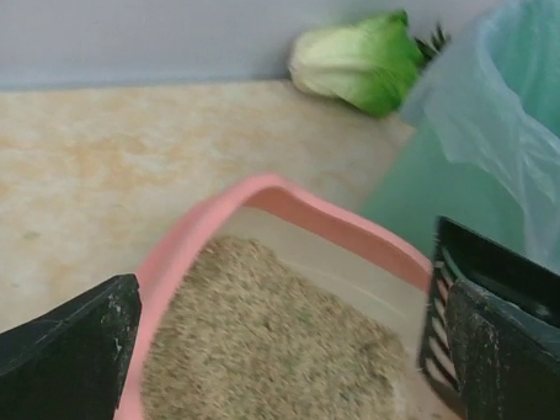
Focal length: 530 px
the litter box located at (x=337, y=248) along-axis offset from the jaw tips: 8.2 inches
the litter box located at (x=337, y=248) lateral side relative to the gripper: right
